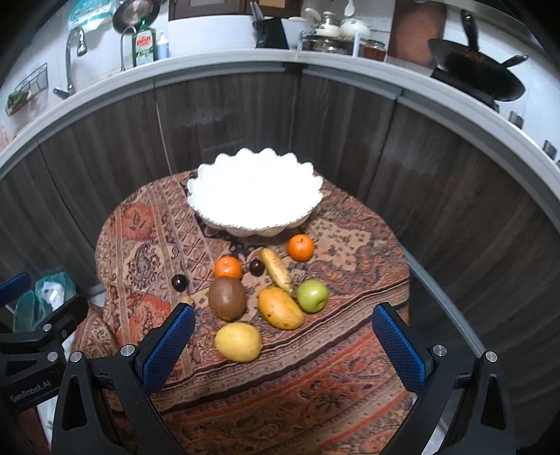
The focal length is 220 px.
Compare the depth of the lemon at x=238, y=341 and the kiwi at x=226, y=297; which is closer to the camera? The lemon
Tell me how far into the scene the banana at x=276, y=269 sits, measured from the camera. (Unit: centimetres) 35 centimetres
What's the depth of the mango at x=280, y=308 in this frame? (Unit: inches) 11 inches
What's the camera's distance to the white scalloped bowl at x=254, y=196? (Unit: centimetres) 49 centimetres
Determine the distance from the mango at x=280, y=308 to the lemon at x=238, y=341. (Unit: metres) 0.08 metres
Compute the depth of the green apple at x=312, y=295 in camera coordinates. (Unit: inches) 12 inches
